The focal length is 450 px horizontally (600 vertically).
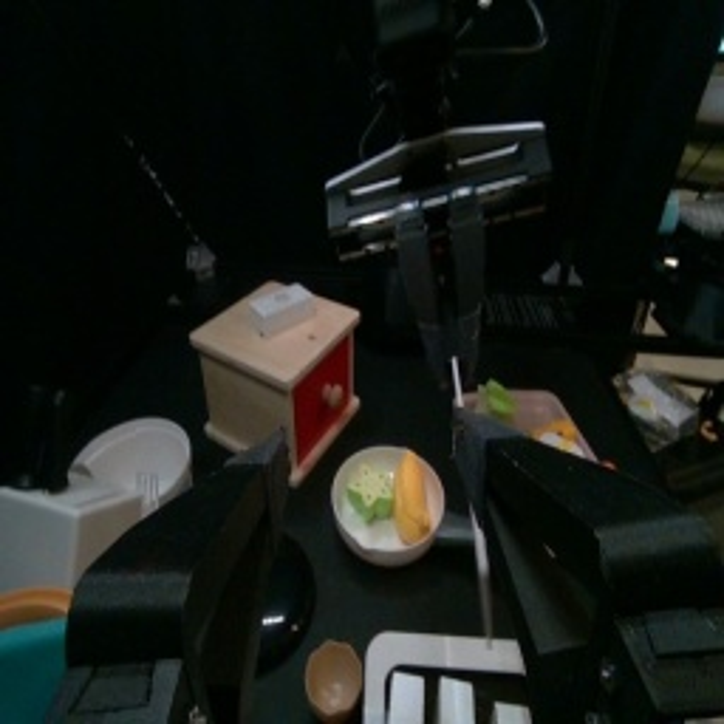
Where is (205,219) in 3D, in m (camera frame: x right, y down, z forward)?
(-0.283, -0.196, 0.789)

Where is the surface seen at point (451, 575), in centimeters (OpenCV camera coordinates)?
(7.6, 13.6, 38.2)

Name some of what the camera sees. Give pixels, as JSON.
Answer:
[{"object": "blade", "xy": [428, 179]}]

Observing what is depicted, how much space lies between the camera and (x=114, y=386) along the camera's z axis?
1.882 feet

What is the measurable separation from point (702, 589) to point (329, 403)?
416 millimetres

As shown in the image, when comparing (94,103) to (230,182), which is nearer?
(94,103)

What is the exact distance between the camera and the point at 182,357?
618mm

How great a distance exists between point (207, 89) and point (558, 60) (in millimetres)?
536

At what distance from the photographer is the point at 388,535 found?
1.328 ft

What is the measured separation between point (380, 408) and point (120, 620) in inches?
18.73

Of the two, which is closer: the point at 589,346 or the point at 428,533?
the point at 428,533

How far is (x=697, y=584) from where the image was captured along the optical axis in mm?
72

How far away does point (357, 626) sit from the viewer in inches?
13.86

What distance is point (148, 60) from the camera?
0.671 meters

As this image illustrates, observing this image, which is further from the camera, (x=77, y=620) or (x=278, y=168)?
(x=278, y=168)

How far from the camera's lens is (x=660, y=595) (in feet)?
0.235

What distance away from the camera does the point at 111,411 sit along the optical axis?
0.537m

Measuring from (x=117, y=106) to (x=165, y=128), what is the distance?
0.099 meters
